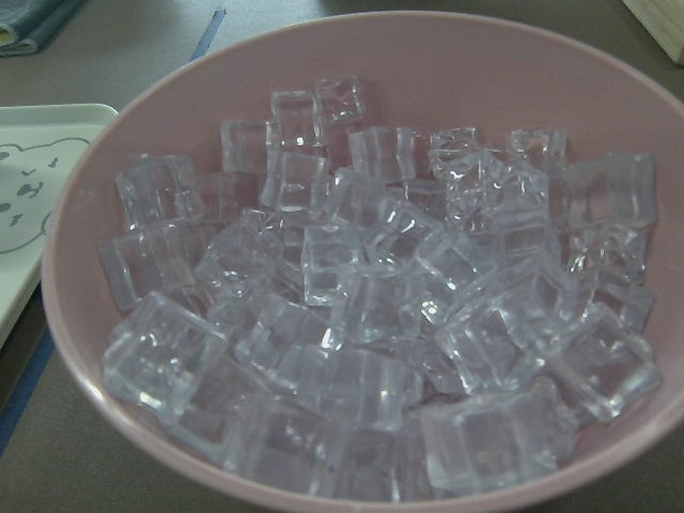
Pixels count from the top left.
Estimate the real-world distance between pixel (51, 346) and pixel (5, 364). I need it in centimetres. About 2.1 centimetres apart.
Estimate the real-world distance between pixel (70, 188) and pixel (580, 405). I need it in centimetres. About 16.7 centimetres apart.
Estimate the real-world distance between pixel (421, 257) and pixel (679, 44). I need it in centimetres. About 30.3 centimetres apart.
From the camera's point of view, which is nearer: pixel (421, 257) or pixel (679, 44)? I'd say pixel (421, 257).
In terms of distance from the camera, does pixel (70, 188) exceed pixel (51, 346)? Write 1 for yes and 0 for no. 0
